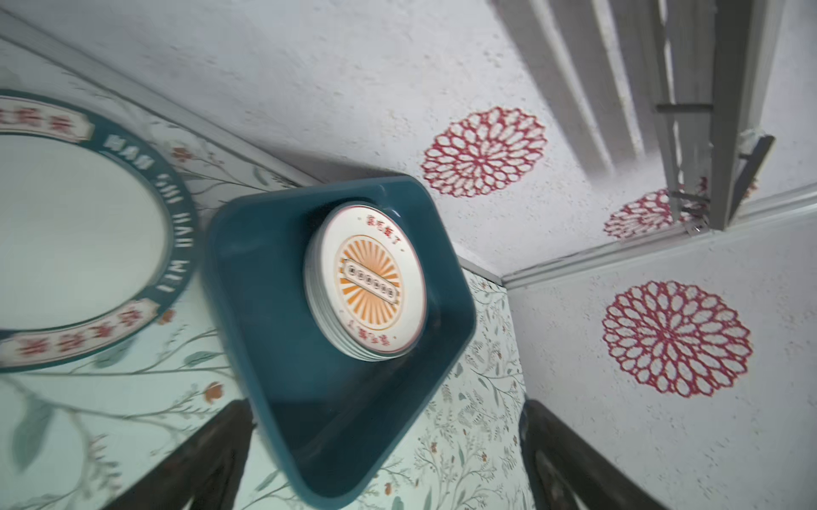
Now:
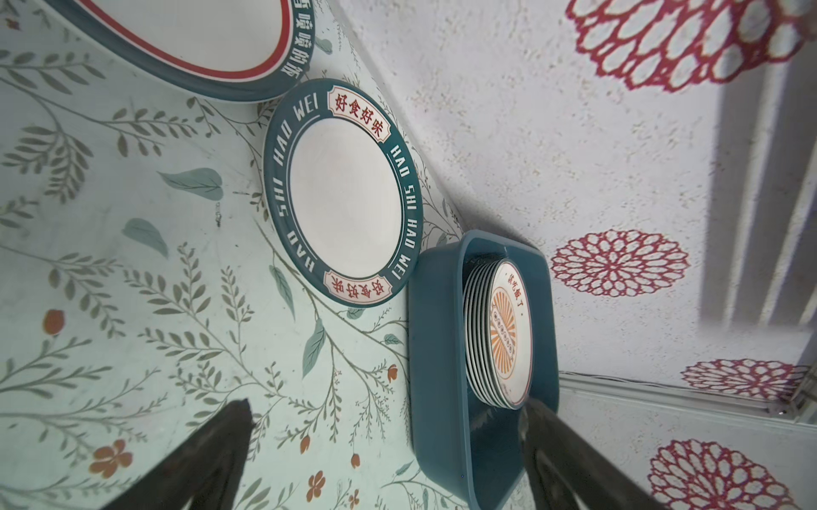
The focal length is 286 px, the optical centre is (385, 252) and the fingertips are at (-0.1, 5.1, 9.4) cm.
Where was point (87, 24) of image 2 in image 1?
out of view
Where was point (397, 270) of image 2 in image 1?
[167, 281]
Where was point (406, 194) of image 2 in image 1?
[160, 188]
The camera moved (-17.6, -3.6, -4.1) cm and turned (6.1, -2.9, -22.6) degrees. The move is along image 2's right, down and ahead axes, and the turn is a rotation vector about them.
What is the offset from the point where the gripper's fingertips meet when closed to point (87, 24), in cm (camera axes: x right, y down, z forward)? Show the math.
Match in image 1: out of view, so can't triangulate
Depth by eye ≈ 13.0 cm
Right of the camera ≈ -13.6 cm
Down from the camera ≈ -9.8 cm
From the fingertips = (right, down, depth) - fingertips = (-13.6, -9.8, 13.0) - (-0.1, 5.1, 9.4) = (-13.5, -14.9, 3.6) cm
Would the fingertips close on that exact spot? no
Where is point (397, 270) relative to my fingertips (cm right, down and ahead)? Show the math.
Match in image 1: (167, 281)
Lens distortion: small
Without the rotation = (167, 281) rotated by (-6.1, 2.9, 22.6) degrees = (188, 229)
Shift in x = 188 - 397 = -209 px
Pixels from centre = 188 - 385 = -197 px
Depth = (focal length × move right - pixels from centre × move ahead) / shift = (286 × (-17.6) - (-197) × (-4.1)) / (-209) = (-5033.6 - 807.7) / (-209) = -5841.3 / (-209) = 27.9 cm
Right of the camera ≈ 1.2 cm
Down from the camera ≈ 1.6 cm
From the fingertips = (right, down, depth) - fingertips = (1.2, 1.6, 27.9) - (-0.1, 5.1, 9.4) = (1.3, -3.5, 18.5) cm
Would the fingertips close on that exact spot? no
